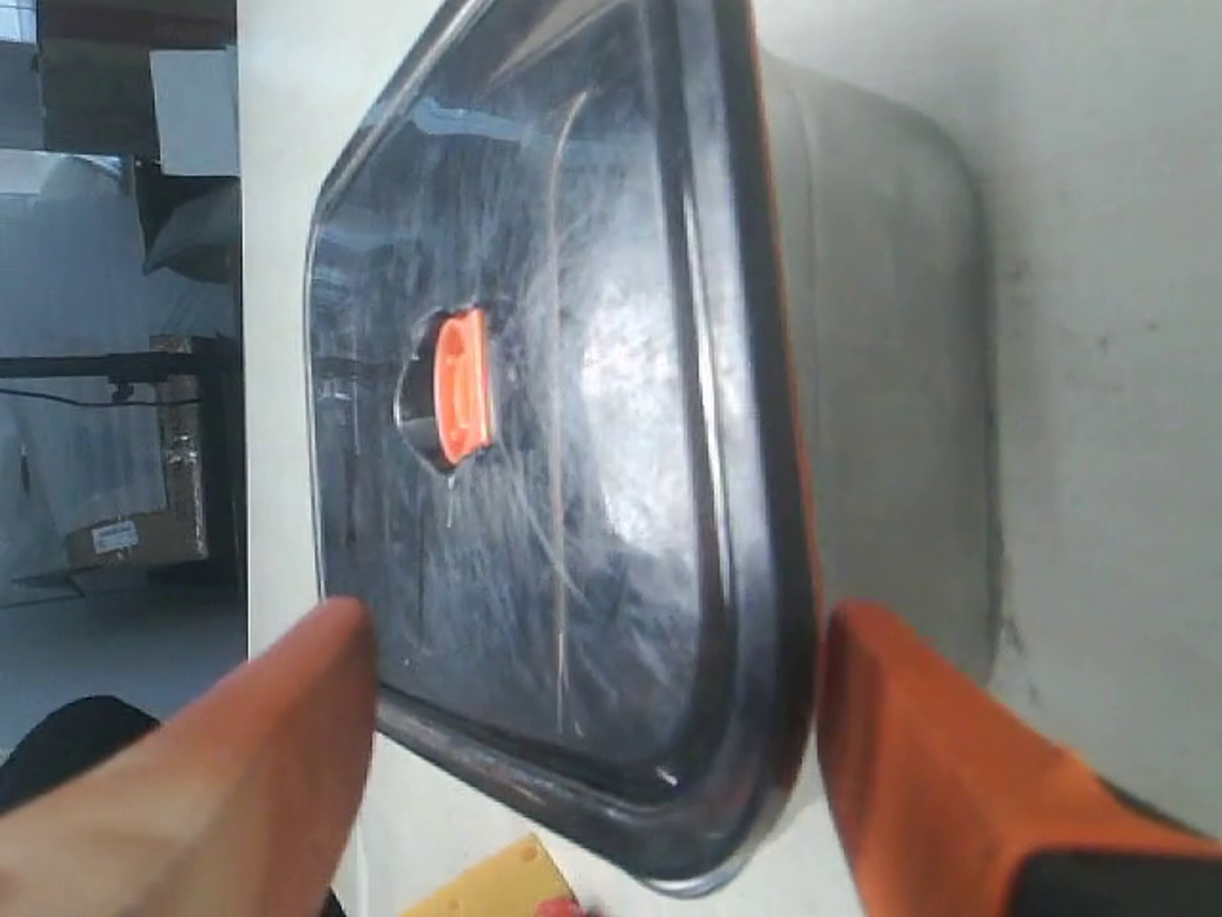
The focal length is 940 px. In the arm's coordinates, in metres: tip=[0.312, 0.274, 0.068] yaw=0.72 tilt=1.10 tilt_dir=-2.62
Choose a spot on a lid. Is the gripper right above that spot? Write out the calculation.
Lid: pixel (621, 287)
Where the gripper would land: (1055, 574)
Offset right in the image ≈ -0.014 m
Offset up in the image ≈ 0.048 m
Image right, in the arm's axes = (cos(yaw), sin(yaw)) = (cos(0.72), sin(0.72)) = (0.752, 0.659)
Image up, in the arm's axes = (-sin(yaw), cos(yaw)) = (-0.659, 0.752)
Move = offset right × image right + offset up × image up = -0.014 × (0.752, 0.659) + 0.048 × (-0.659, 0.752) = (-0.042, 0.027) m
Goal = tip + move = (0.312, 0.274) + (-0.042, 0.027) = (0.270, 0.301) m
Distance to move = √((-0.042)² + 0.027²) = 0.050 m
Lined up (within 0.02 m)? 0.050 ≥ 0.02, so no
